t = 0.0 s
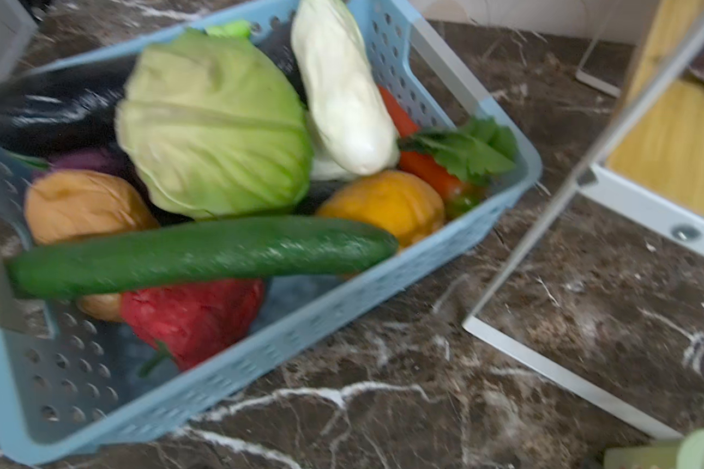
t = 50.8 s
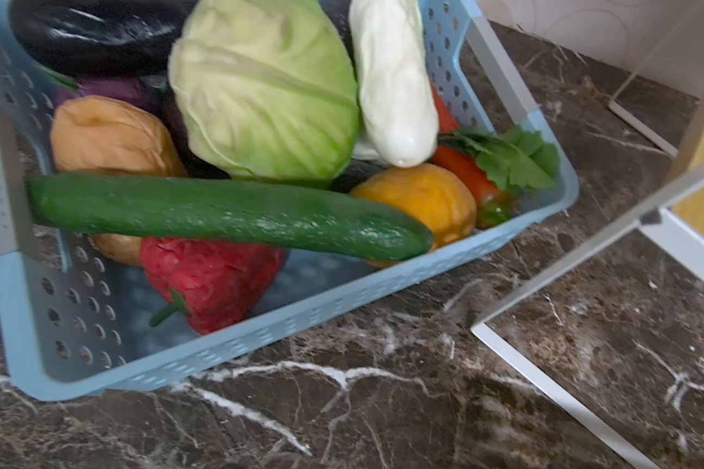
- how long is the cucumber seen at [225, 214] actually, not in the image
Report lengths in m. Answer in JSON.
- {"result_m": 0.195}
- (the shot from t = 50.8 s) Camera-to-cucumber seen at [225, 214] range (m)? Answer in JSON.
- {"result_m": 0.171}
